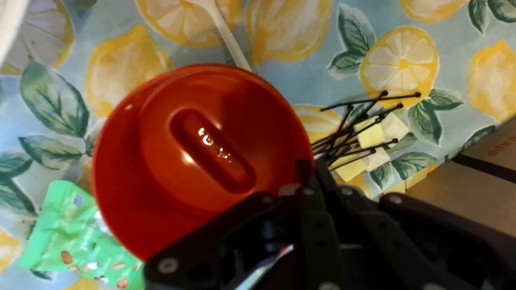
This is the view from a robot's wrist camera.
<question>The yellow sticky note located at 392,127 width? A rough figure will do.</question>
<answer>25 millimetres.</answer>
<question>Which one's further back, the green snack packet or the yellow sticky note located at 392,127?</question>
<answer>The yellow sticky note.</answer>
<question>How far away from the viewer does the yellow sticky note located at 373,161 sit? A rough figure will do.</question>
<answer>270 millimetres.</answer>
